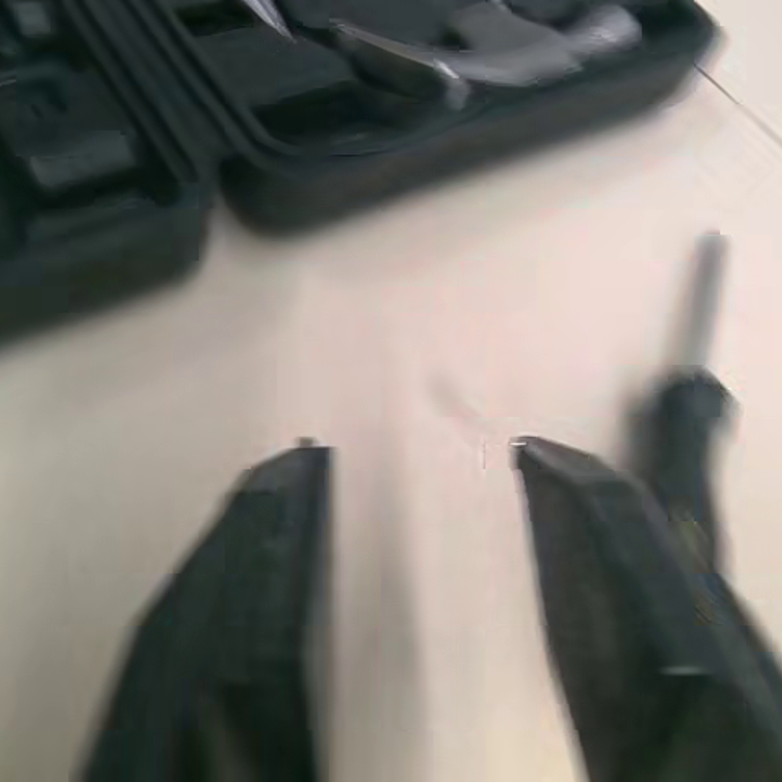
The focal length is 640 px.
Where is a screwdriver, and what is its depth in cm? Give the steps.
Pixel: (691, 408)
Opposite edges: (655, 399), (730, 404)
Apparent size = sqrt((730 - 655)**2 + (404 - 399)**2) = 75 px
Physical size ~ 1.9 cm
Distance from the camera = focal length * physical size / apparent size = 640 * 1.9 / 75 = 16.2 cm
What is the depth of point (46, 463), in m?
0.140
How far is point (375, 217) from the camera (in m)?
0.190
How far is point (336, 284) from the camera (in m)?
0.177
